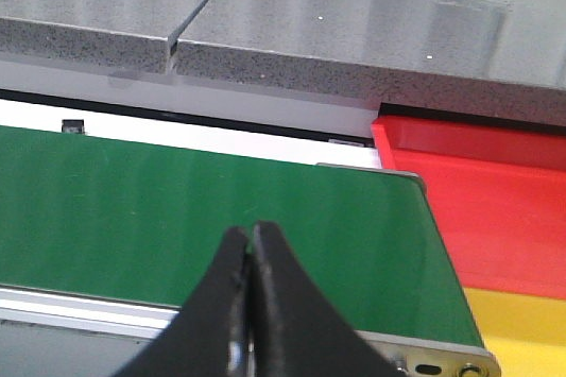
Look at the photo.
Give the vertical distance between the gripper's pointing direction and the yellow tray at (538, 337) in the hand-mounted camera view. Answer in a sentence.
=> In the tool frame, the up-or-down offset from the tool line to the yellow tray is 17.5 cm down.
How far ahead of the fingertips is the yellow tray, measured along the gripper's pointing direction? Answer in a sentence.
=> Ignoring sideways offset, the yellow tray is ahead of the fingertips along the approach axis by 17.0 cm.
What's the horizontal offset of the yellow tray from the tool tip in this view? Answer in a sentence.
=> Centering the tool tip on the yellow tray calls for a sideways translation of 18.1 cm to the right.
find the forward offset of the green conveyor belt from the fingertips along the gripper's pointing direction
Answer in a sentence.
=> Projected onto the approach axis, the distance from the fingertips to the green conveyor belt comes to 16.8 cm.
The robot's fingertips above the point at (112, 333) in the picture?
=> Yes.
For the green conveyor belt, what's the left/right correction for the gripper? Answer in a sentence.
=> In the left-right direction, the green conveyor belt is displaced from the claw by 13.4 cm to the left.
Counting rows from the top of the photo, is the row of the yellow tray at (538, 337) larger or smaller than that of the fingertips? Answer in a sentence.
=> The row number is larger for the yellow tray at (538, 337).
